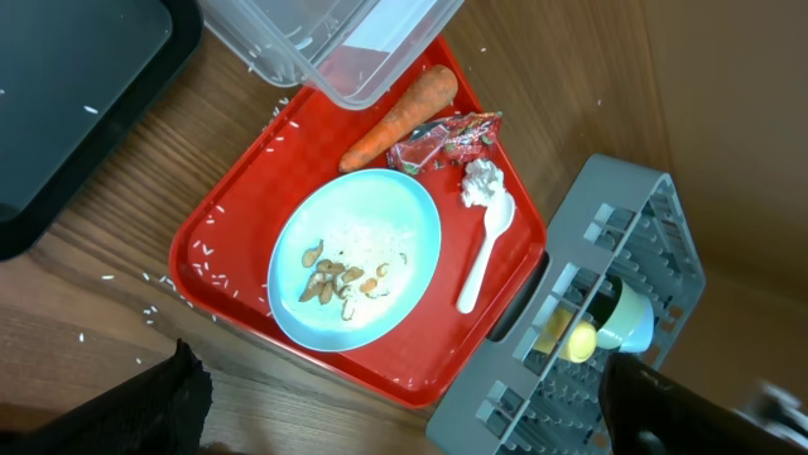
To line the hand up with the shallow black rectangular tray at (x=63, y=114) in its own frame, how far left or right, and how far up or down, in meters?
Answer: It's 0.198 m to the left and 0.028 m up.
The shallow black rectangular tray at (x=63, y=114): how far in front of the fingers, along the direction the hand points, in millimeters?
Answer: Looks like 170 mm.
